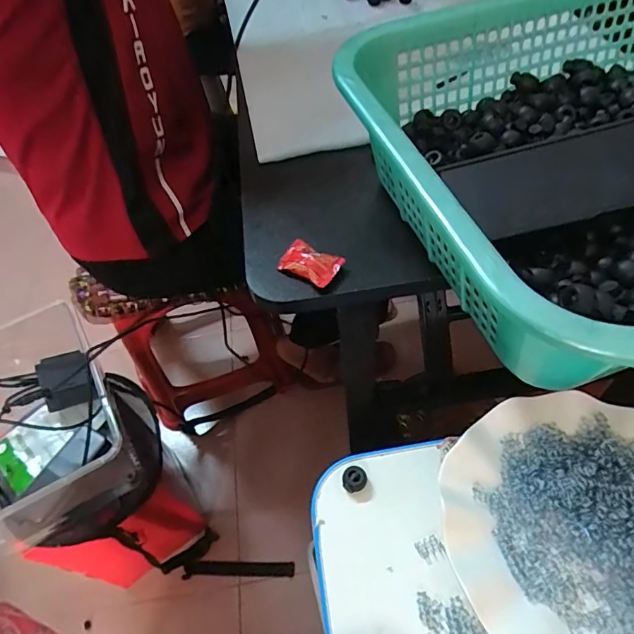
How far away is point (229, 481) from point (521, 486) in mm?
839

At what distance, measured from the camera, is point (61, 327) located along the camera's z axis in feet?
2.426

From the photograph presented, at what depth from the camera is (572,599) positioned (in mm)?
286

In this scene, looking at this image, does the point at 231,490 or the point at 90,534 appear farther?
the point at 231,490

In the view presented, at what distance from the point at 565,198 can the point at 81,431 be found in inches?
26.75

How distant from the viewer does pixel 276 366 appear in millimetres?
1049

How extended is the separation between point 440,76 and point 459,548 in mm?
345

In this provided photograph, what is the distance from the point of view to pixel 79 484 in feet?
2.115

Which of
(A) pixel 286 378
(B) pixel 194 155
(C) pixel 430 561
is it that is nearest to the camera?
(C) pixel 430 561

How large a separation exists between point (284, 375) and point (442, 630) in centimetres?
81.9

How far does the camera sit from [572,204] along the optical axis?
0.282 m

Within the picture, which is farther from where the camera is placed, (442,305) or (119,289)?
(119,289)

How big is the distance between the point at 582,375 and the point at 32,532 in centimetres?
70.3

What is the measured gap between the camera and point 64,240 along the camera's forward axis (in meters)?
0.668

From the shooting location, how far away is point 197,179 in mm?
640

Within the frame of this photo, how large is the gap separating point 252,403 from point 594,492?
895 millimetres

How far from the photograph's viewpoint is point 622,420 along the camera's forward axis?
0.334 metres

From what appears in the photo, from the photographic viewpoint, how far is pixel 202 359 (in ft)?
4.019

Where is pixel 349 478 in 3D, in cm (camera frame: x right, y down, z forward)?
(2.4, 11.7, 33.8)

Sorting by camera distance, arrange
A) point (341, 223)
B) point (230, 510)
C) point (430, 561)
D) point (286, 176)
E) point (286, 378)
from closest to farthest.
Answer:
1. point (430, 561)
2. point (341, 223)
3. point (286, 176)
4. point (230, 510)
5. point (286, 378)

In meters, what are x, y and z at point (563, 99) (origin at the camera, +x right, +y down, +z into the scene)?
(0.196, -0.173, 0.370)

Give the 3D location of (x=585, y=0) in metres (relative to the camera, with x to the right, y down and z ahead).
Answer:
(0.211, -0.249, 0.365)

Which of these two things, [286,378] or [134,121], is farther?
[286,378]
